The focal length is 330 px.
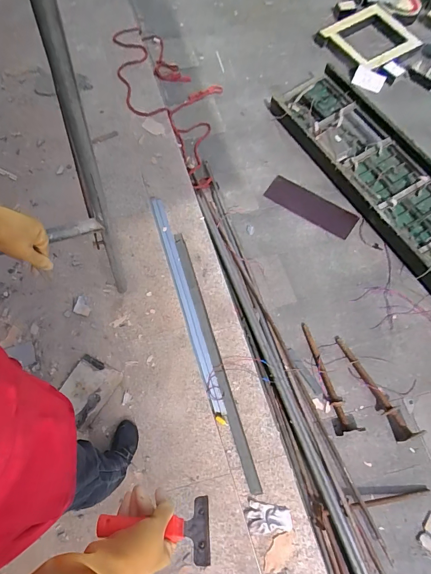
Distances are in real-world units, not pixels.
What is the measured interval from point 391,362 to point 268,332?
0.637 m

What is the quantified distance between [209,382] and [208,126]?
68.18 inches

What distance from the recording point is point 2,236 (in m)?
0.483

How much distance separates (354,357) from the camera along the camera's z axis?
171.2 centimetres

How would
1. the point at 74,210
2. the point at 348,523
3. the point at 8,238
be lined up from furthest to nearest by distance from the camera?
the point at 74,210, the point at 348,523, the point at 8,238

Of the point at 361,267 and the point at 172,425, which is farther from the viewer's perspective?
the point at 361,267

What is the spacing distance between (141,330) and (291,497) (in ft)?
2.989

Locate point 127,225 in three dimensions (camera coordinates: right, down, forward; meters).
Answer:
(-0.429, -0.265, 1.614)

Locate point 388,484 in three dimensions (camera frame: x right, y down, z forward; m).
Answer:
(0.776, 0.905, 1.470)

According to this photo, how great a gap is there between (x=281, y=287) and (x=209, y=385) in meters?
0.714

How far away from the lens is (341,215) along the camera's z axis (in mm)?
2141

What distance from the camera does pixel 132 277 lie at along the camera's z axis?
147.3 centimetres

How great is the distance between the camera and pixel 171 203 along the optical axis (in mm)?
1870

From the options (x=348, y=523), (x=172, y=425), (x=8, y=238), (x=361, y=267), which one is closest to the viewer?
(x=8, y=238)

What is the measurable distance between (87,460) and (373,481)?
4.537 ft

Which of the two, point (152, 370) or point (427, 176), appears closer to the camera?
point (152, 370)

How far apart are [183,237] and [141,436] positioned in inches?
40.92

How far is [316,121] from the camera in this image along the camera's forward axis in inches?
93.99

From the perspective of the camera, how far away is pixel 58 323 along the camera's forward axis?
1.348 metres

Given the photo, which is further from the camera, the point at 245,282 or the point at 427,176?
the point at 427,176

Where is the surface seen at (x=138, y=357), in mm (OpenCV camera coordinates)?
(-321, 296, 1302)

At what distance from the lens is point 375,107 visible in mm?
2530

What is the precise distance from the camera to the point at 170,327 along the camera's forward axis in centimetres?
138.0
